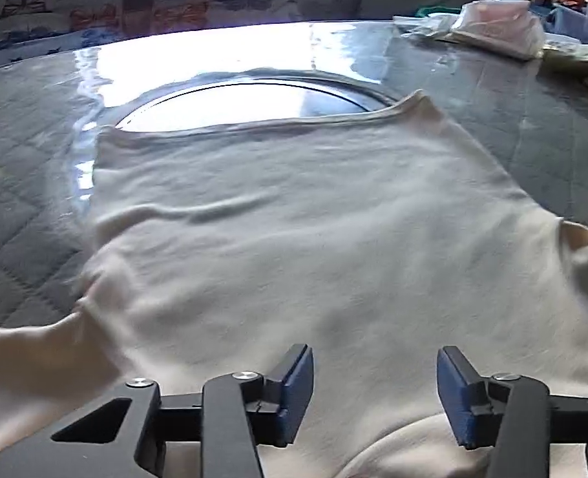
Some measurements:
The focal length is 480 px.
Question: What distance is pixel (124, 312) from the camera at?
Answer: about 216 millimetres

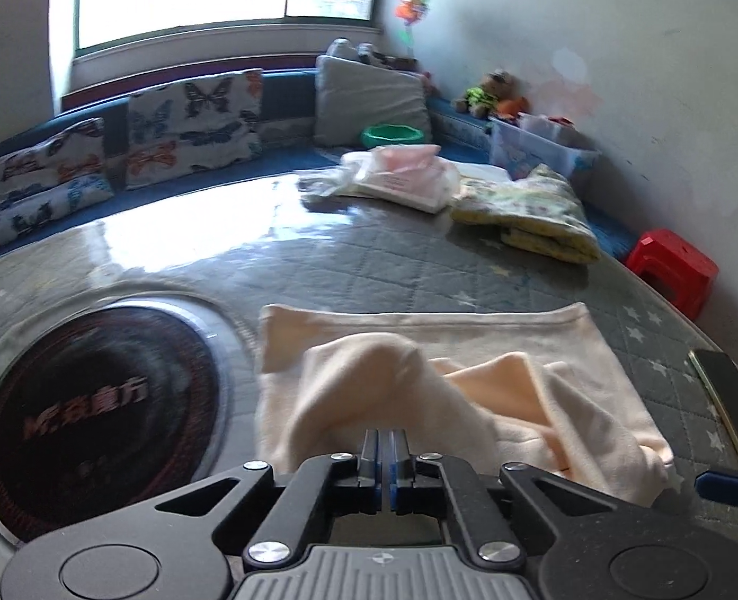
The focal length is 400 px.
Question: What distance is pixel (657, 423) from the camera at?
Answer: about 245 millimetres

